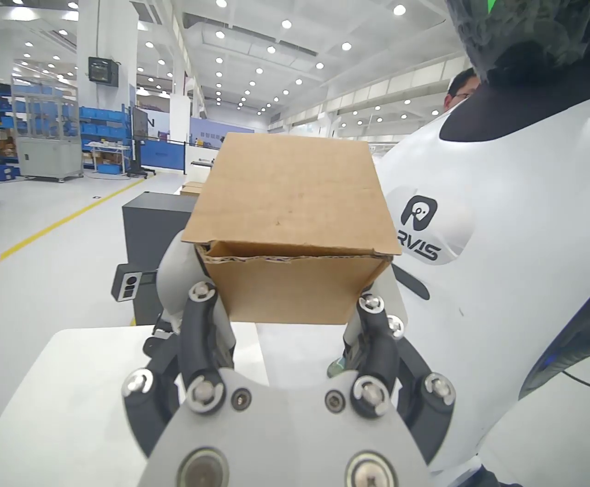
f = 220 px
| the carton at pixel column 291, row 216 z distance from camera | 9 cm |
| the surface at column 83, row 155 camera distance | 507 cm |
| camera-to-surface at column 57, row 196 distance | 346 cm |
